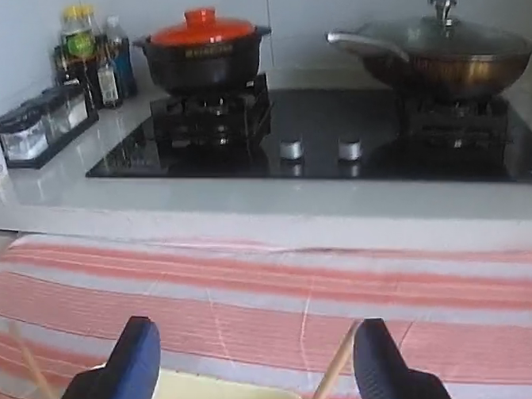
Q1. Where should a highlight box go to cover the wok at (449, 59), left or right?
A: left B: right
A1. B

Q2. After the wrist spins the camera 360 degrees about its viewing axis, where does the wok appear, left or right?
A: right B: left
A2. A

